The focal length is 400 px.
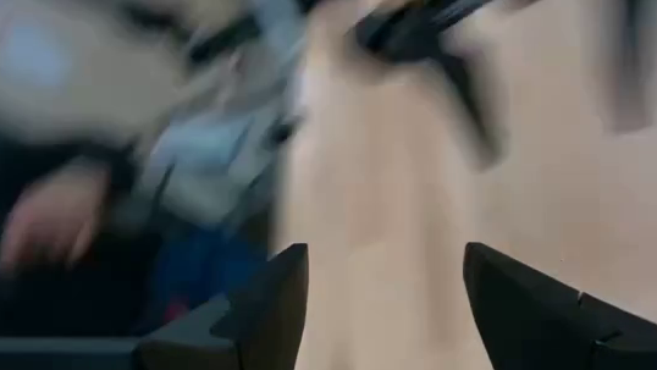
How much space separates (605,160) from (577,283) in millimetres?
96

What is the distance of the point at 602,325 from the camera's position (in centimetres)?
5.8

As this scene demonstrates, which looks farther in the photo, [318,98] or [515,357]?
[318,98]

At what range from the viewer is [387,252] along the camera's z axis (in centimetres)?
34.4

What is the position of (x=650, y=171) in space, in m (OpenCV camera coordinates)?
(0.221, -0.009, 0.258)

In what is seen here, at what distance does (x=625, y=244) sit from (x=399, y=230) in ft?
0.543

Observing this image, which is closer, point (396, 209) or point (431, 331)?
point (431, 331)

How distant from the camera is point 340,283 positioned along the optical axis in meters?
0.355

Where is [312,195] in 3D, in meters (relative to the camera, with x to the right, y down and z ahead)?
(-0.017, 0.012, 0.433)

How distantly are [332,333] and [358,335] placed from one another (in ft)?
0.084

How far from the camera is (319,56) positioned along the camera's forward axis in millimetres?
569

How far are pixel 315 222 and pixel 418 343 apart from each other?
16.5cm

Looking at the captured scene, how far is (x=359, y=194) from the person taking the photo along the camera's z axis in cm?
39.5

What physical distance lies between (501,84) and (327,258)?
0.762 feet

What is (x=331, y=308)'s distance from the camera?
1.141 ft

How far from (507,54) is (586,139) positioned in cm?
12.8

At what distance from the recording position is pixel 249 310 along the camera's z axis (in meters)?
0.067

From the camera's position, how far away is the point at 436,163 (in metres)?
0.362

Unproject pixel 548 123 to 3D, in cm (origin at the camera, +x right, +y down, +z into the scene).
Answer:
(18.3, -5.1, 31.8)

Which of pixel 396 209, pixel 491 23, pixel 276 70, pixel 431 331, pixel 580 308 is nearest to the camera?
pixel 580 308

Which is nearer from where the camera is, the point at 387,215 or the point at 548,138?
the point at 548,138

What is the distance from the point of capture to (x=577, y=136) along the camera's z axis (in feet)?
0.983

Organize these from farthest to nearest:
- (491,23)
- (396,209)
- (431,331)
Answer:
1. (491,23)
2. (396,209)
3. (431,331)
